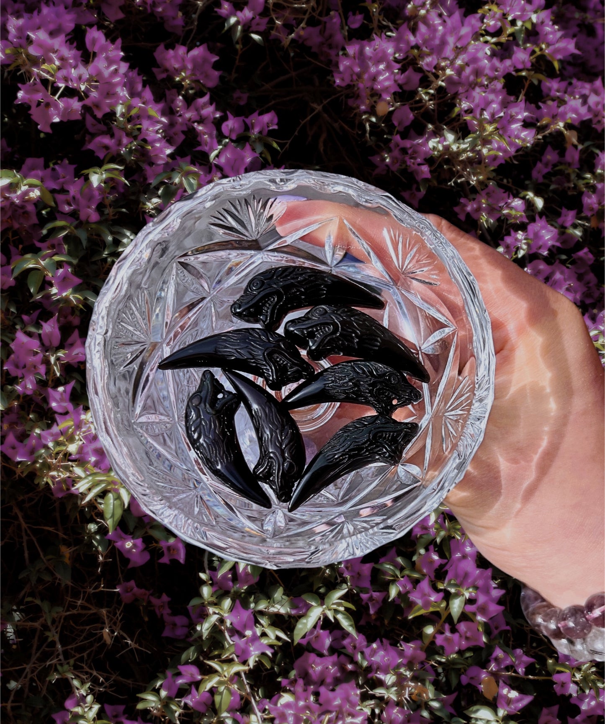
Please tell me the depth of the curved obsidian claw shape at column 296, row 294 as seen from the camera. Tell me briefly. Roughly 14.0 inches.
Please tell me the depth of the point at column 507, row 331 as seen from the camera. Tell me briefly. Roughly 16.3 inches.
Please tell me the depth of the clear glass dish as seen from the camera. Tell me briefly. Roughly 14.8 inches.
Please tell me the depth of the point at column 575, row 487 as seen from the camera. Tell me briefly. Roughly 17.3 inches.
Please tell me the depth of the purple bougainvillea flower at column 320, row 670 as seen from the camera. Tell me briefly. Roughly 17.2 inches.
Please tell me the depth of the scalloped glass rim as seen from the camera. Tell me briefly. Roughly 14.1 inches.
